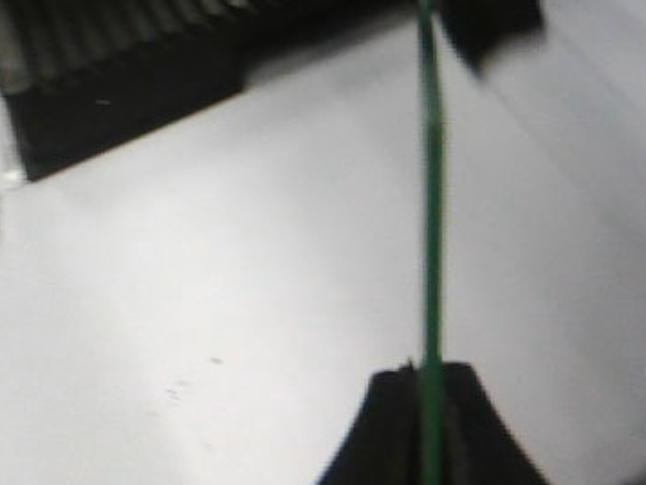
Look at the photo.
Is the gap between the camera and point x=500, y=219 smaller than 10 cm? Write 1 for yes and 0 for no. 0
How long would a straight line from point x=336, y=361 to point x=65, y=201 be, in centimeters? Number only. 13.3
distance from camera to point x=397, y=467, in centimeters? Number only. 8.8
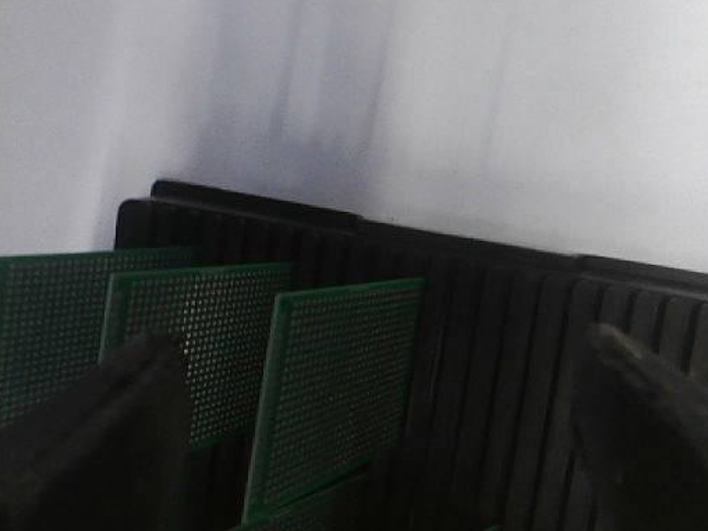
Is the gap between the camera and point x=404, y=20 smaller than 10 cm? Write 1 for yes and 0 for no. 0
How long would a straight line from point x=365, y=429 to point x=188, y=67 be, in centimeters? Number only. 17.2
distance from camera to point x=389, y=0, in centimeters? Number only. 27.3
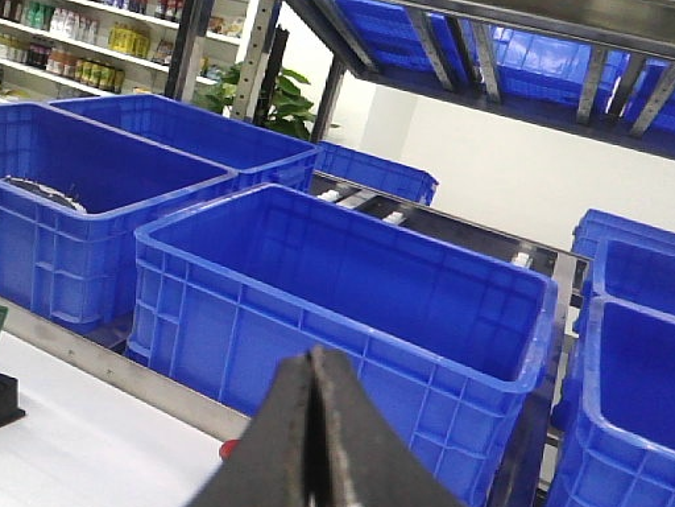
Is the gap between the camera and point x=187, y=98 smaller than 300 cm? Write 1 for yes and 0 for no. 1
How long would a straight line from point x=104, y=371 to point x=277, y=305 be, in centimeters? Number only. 24.0
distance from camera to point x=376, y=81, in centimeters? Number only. 248.7
